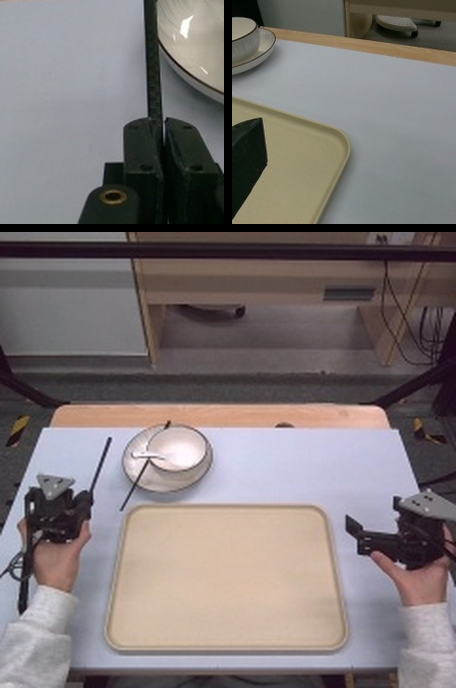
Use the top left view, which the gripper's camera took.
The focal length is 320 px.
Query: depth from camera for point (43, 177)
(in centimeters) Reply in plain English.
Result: The camera is separated from point (43, 177) by 19.4 centimeters.
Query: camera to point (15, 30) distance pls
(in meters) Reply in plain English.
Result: The distance from the camera to point (15, 30) is 0.291 meters.
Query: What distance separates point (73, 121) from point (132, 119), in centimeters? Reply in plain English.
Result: In the real scene, point (73, 121) and point (132, 119) are separated by 4.1 centimeters, point to point.
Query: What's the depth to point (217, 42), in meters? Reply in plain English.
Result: The camera sees point (217, 42) at a depth of 0.261 meters.
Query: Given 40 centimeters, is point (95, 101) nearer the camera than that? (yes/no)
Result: Yes
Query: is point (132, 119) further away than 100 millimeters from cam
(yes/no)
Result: Yes
